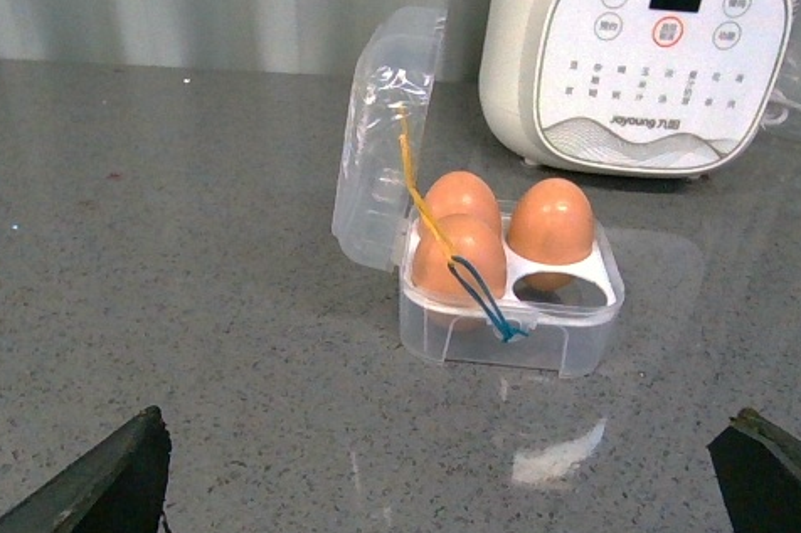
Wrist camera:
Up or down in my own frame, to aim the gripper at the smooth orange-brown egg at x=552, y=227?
down
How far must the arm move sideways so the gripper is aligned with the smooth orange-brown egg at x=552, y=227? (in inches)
2.9 inches to the right
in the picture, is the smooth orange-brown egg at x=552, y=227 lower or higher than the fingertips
higher
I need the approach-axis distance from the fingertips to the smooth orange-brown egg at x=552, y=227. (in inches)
~8.6 inches
